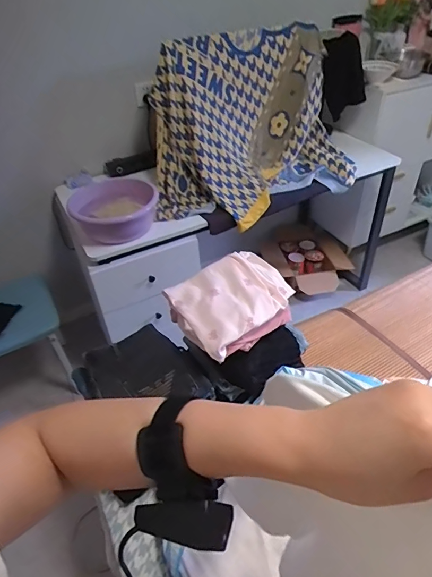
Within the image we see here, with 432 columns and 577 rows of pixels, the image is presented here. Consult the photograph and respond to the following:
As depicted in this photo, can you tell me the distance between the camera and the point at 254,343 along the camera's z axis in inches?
39.08

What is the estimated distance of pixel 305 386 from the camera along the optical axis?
346 mm

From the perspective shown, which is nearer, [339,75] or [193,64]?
[193,64]

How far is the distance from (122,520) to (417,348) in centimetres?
97.3

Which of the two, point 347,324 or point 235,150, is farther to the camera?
point 235,150

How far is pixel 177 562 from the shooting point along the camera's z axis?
80.8 centimetres

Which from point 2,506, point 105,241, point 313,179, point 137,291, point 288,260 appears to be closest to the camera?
point 2,506

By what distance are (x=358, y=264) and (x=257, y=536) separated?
5.631ft

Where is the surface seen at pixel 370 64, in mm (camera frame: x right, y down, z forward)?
(687, -997, 1827)

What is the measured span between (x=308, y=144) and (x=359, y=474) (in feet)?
5.557

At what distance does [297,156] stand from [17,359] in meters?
1.371

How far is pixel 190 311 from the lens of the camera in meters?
0.971

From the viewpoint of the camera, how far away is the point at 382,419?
0.222 metres

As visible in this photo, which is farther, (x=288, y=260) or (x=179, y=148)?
(x=288, y=260)

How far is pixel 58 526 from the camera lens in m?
1.369

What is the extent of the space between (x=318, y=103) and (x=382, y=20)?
64.6 cm

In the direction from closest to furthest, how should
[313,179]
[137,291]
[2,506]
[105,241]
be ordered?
[2,506] → [105,241] → [137,291] → [313,179]

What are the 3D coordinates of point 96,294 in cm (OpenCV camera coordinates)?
(-43.4, 2.2, 148.7)

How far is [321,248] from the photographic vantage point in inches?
92.73

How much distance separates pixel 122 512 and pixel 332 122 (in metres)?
1.737

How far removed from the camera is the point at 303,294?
2211 mm

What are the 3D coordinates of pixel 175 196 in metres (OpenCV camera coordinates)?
(-0.155, -0.351, 1.561)

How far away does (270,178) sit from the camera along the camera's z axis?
1636mm
